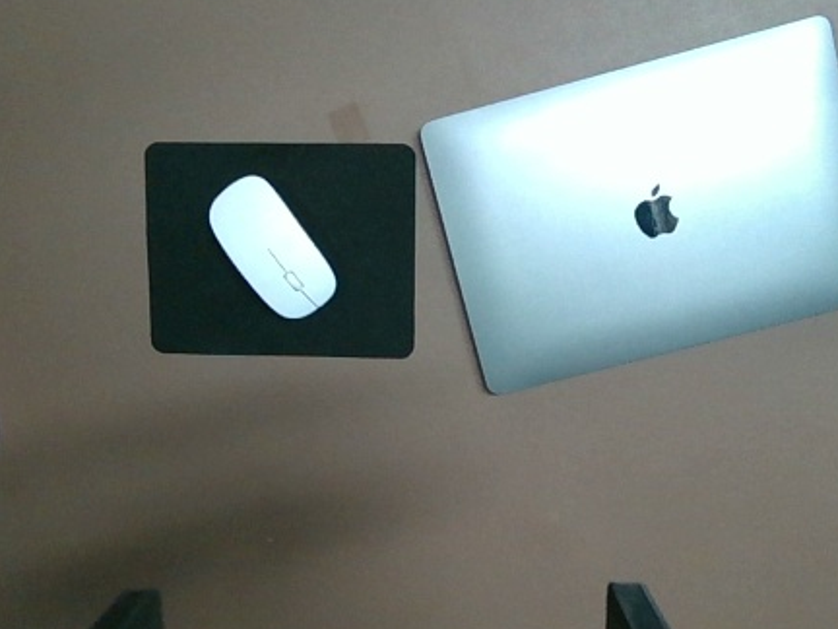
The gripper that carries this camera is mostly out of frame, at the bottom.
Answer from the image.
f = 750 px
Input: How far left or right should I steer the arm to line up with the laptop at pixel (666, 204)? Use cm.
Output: right: 17.8 cm
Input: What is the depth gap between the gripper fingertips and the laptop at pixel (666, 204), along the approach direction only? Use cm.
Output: 39.8 cm
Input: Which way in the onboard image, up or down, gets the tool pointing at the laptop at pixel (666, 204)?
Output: up
